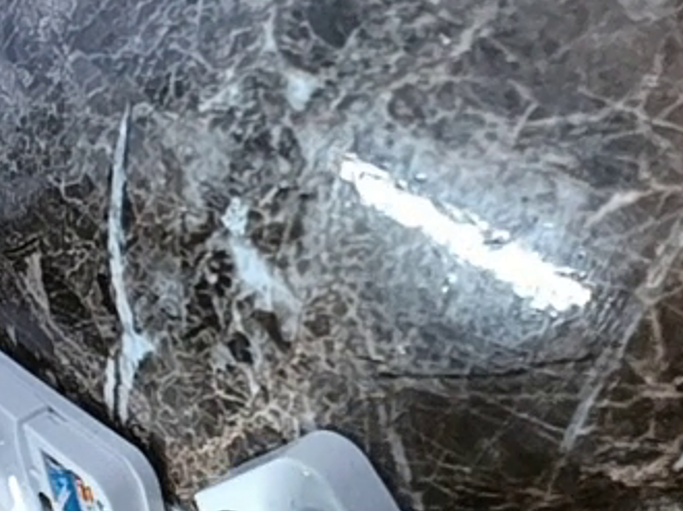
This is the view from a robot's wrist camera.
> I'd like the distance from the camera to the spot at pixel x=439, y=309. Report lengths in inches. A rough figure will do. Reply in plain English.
The spot at pixel x=439, y=309 has a depth from the camera of 4 in.
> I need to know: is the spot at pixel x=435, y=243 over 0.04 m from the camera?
yes
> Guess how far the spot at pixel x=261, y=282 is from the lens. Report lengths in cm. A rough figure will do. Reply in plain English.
The depth of the spot at pixel x=261, y=282 is 11 cm.
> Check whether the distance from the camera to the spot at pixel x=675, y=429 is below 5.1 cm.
no
